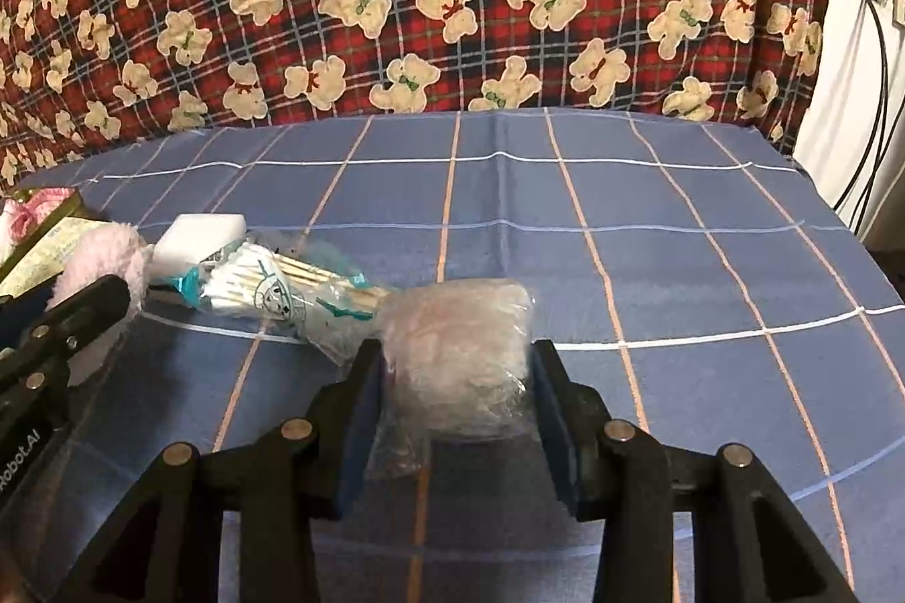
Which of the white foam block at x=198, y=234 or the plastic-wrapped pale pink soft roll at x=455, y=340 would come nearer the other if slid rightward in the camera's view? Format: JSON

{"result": "the white foam block"}

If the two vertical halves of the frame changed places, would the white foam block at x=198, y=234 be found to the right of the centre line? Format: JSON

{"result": "yes"}

